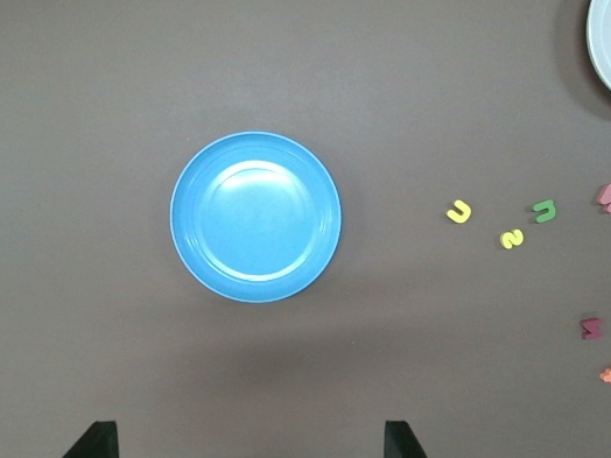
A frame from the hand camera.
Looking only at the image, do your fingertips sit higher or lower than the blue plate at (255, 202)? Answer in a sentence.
In the image, the fingertips appear lower than the blue plate at (255, 202).
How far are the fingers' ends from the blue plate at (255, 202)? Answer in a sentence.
The Euclidean distance from the gripper fingertips to the blue plate at (255, 202) is 15.5 inches.
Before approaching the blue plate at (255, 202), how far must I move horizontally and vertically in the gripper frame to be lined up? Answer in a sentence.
In gripper coordinates, pointing the fingers straight at the blue plate at (255, 202) calls for a shift of 0.8 inches left and 3.9 inches up.
